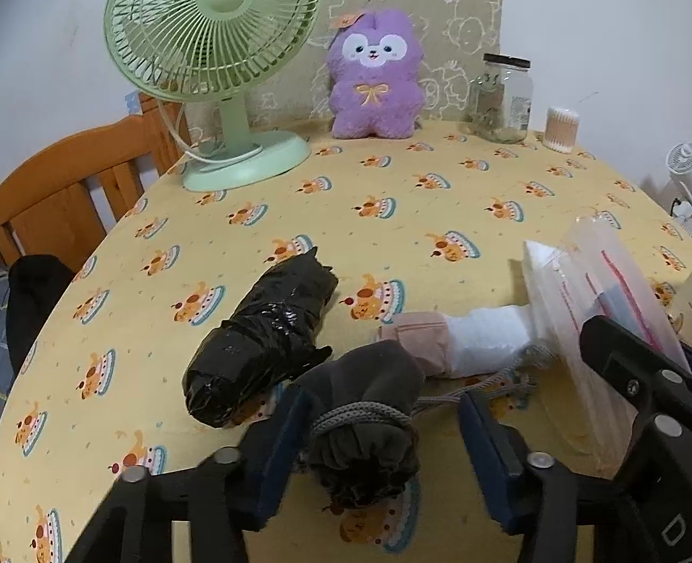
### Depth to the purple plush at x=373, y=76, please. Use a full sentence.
The distance from the camera to the purple plush at x=373, y=76 is 39.0 cm.

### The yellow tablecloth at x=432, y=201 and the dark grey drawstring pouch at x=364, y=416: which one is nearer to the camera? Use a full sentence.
Of the dark grey drawstring pouch at x=364, y=416 and the yellow tablecloth at x=432, y=201, the one nearer the lens is the dark grey drawstring pouch.

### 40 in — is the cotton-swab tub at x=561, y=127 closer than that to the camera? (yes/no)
Yes.

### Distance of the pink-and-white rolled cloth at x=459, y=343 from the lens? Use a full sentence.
In camera coordinates, the pink-and-white rolled cloth at x=459, y=343 has a depth of 14.1 cm.

